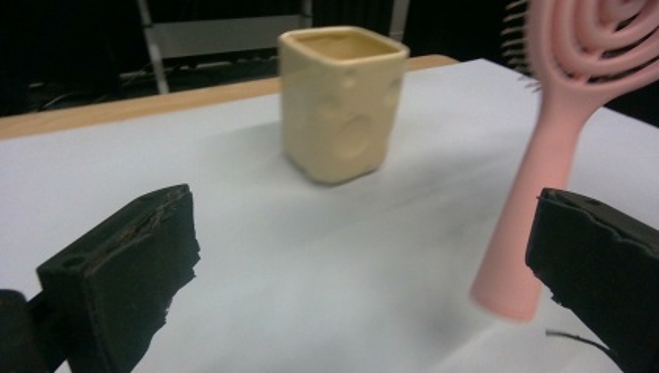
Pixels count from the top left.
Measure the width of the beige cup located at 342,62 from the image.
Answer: The span of the beige cup located at 342,62 from edge to edge is 9.6 centimetres.
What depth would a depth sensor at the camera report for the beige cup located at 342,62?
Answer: Measured from the camera, the beige cup located at 342,62 is 22.7 centimetres away.
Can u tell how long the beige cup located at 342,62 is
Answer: Measured end to end, the beige cup located at 342,62 is approximately 13.5 centimetres.
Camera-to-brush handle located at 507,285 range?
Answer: Looking through the camera, the brush handle located at 507,285 is about 15.9 centimetres away.
